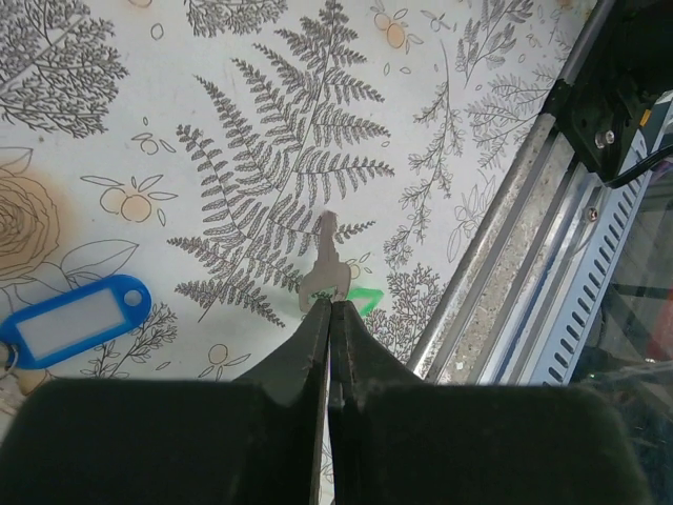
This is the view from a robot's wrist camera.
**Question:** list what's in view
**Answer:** gripper jaws, blue tag, green-and-grey key, plant-print surface, metal rail

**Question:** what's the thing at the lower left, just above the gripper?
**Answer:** It's a blue plastic tag with a pale label area and a hole at one end.

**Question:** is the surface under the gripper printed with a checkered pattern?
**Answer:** No, it's printed with line drawings of plants, including fern leaves.

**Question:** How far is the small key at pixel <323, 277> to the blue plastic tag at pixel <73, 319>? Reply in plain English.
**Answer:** Just about 9.9 cm.

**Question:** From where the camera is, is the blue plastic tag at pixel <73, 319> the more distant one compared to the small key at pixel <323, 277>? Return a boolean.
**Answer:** False

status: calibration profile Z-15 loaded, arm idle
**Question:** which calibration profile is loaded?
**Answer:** Calibration profile Z-15 is loaded.

